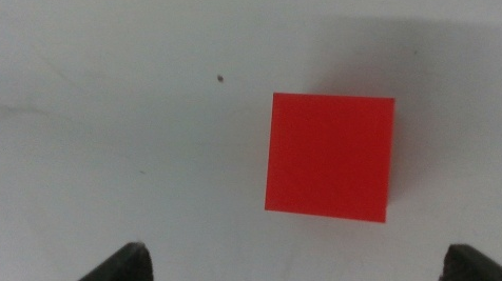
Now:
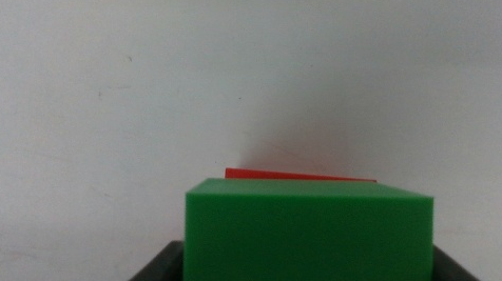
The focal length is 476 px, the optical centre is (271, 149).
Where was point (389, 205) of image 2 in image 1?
moved
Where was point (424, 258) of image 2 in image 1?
on the gripper
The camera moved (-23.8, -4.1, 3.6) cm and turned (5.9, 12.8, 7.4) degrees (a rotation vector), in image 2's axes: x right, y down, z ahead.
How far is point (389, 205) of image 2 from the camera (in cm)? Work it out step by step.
In image 1: it moved, so can't triangulate
Depth: about 10.9 cm
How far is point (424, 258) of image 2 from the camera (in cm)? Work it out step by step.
In image 1: it moves with the camera, so can't triangulate
Depth: about 10.5 cm
